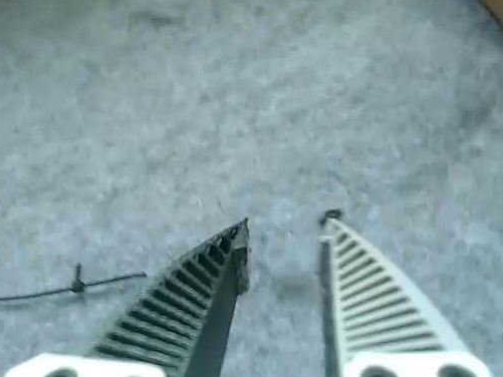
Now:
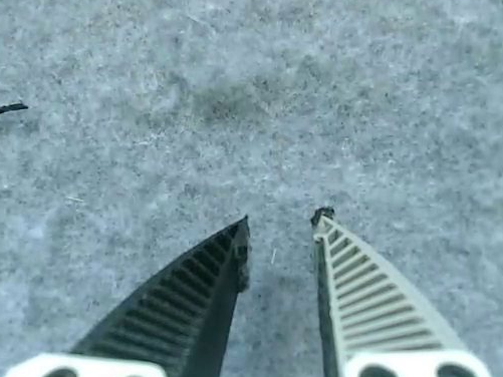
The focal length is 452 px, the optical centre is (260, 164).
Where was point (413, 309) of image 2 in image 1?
on the gripper
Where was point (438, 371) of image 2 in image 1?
on the gripper
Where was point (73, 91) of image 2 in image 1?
hidden
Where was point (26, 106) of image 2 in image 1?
[144, 275]
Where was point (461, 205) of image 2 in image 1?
out of view
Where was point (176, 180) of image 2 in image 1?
[248, 343]
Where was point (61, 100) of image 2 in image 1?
hidden
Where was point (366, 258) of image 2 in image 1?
on the gripper
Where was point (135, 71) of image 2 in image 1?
hidden
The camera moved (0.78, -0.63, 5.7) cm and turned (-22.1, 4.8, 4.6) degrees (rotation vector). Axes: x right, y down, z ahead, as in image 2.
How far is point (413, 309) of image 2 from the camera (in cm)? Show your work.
Same point in image 1: it moves with the camera, so can't triangulate
Depth ≈ 8.8 cm
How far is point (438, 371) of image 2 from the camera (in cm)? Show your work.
Same point in image 1: it moves with the camera, so can't triangulate
Depth ≈ 7.3 cm
